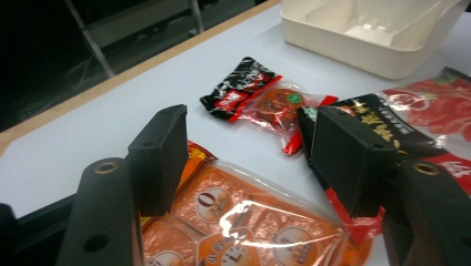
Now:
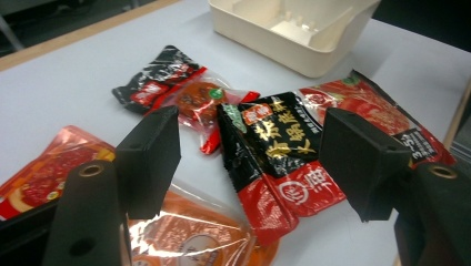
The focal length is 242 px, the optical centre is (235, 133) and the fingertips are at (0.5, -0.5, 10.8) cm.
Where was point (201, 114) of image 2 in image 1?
[282, 118]
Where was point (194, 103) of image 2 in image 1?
[274, 108]
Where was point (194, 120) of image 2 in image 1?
[275, 123]
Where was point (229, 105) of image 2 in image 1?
[309, 108]
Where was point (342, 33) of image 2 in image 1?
[432, 29]
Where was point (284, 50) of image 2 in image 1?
[361, 53]
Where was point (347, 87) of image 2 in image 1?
[439, 85]
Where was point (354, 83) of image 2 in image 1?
[449, 81]
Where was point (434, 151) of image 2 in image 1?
out of view
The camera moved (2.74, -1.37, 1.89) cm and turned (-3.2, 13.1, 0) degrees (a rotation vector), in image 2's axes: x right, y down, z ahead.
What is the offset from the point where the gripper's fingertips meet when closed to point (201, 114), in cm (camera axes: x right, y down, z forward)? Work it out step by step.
Same point in image 1: (282, 118)
Lens distortion: small
With the camera's turn undone = (282, 118) rotated by (3.2, -13.1, 0) degrees = (226, 105)
Disparity in x = 226 - 201 = 25 px
Pixels from centre = 226 - 235 = -9 px
Depth = (focal length × move right - pixels from centre × move ahead) / disparity = (242 × 2.74 - (-9) × 1.89) / 25 = (663.08 - (-17.01)) / 25 = 680.09 / 25 = 27.2 cm
Right of the camera = (x - centre x) × depth / focal length = (201 - 235) × 27.2 / 242 = -3.8 cm
Down from the camera = (y - centre y) × depth / focal length = (114 - 133) × 27.2 / 242 = -2.1 cm
From the fingertips = (right, down, depth) - fingertips = (-3.8, -2.1, 27.2) - (0.5, -0.5, 10.8) = (-4.3, -1.6, 16.4) cm
If I closed now, would that point be between the fingertips? no
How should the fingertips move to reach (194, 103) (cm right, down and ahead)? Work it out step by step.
Same point in image 1: (274, 108)
Lens distortion: small
With the camera's turn undone = (274, 108) rotated by (3.2, -13.1, 0) degrees = (218, 95)
Disparity in x = 218 - 194 = 24 px
Pixels from centre = 218 - 235 = -17 px
Depth = (focal length × move right - pixels from centre × move ahead) / disparity = (242 × 2.74 - (-17) × 1.89) / 24 = (663.08 - (-32.13)) / 24 = 695.21 / 24 = 29.0 cm
Right of the camera = (x - centre x) × depth / focal length = (194 - 235) × 29.0 / 242 = -4.9 cm
Down from the camera = (y - centre y) × depth / focal length = (103 - 133) × 29.0 / 242 = -3.6 cm
From the fingertips = (right, down, depth) - fingertips = (-4.9, -3.6, 29.0) - (0.5, -0.5, 10.8) = (-5.4, -3.1, 18.2) cm
If I closed now, would that point be between the fingertips? no
